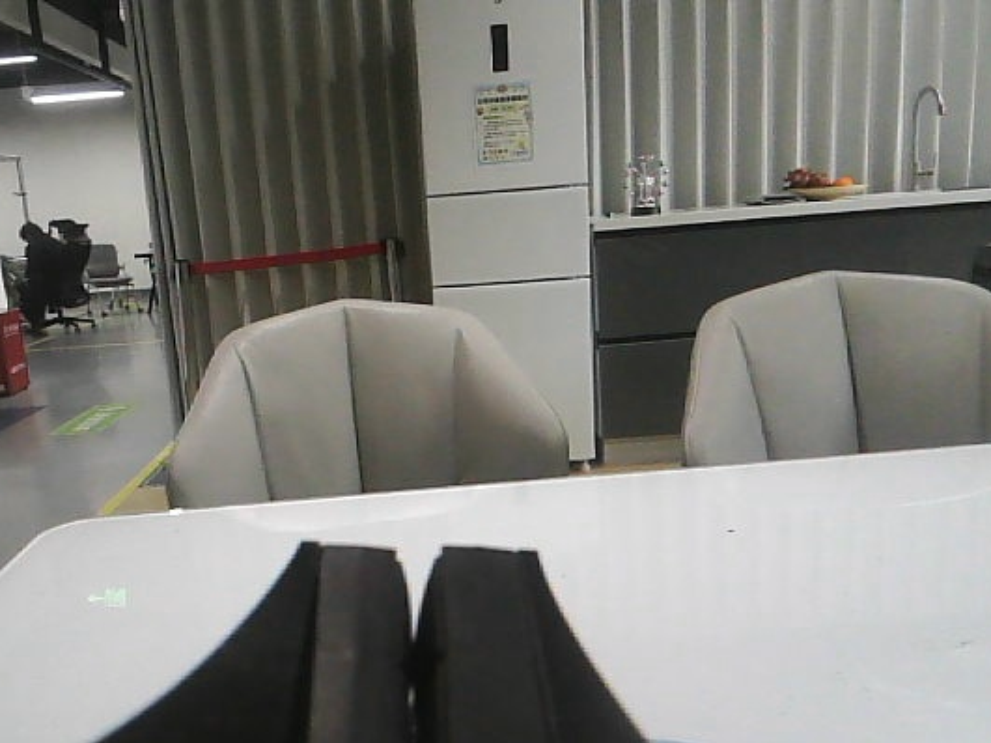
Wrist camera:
Does a 0.47 metres opening suffice to grasp the notice at <502, 107> across its width?
A: Yes B: No
-> A
Range to the notice at <502, 107>?
A: 3.21 metres B: 6.19 metres C: 11.92 metres
-> A
